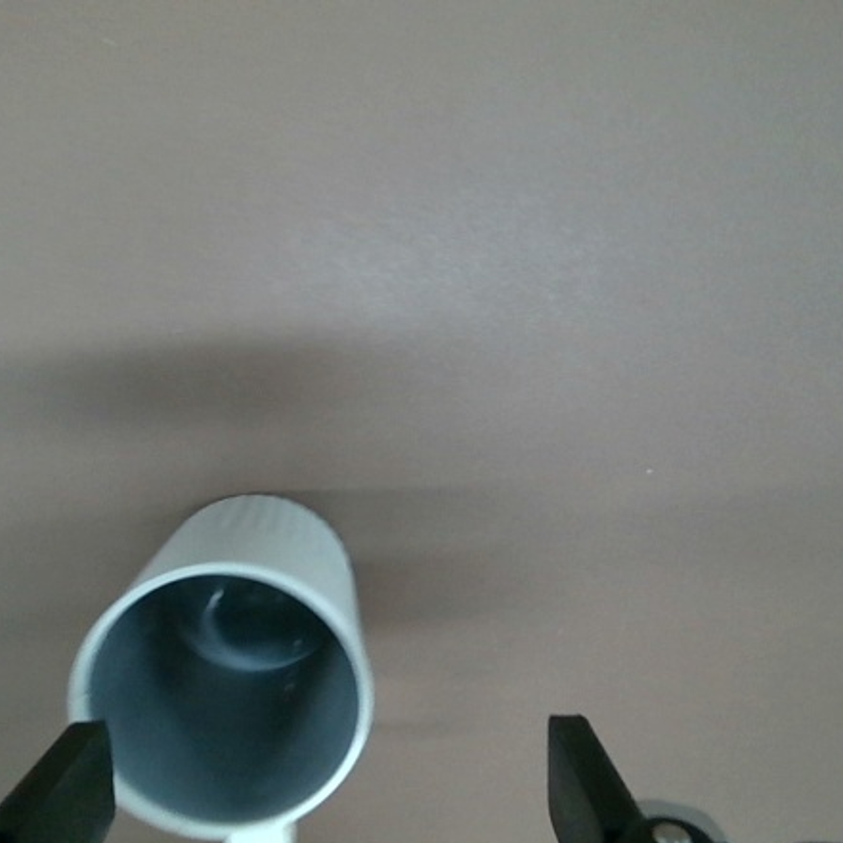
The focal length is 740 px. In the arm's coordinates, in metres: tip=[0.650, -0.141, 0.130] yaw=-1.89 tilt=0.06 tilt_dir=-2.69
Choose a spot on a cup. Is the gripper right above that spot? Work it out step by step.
Cup: at (224, 673)
Where the gripper would land: (332, 640)
Error right in the image: about -0.046 m
Error up in the image: about -0.046 m
Image right, in the arm's axes = (cos(yaw), sin(yaw)) = (cos(-1.89), sin(-1.89)) = (-0.314, -0.949)
Image up, in the arm's axes = (-sin(yaw), cos(yaw)) = (0.949, -0.314)
Move = error right * image right + error up * image up = -0.046 * (-0.314, -0.949) + (-0.046) * (0.949, -0.314) = (-0.029, 0.058) m
Goal = tip + move = (0.650, -0.141) + (-0.029, 0.058) = (0.621, -0.083) m
Distance to move = sqrt((-0.029)^2 + 0.058^2) = 0.065 m
Lined up (within 0.02 m)? 0.065 >= 0.02, so no
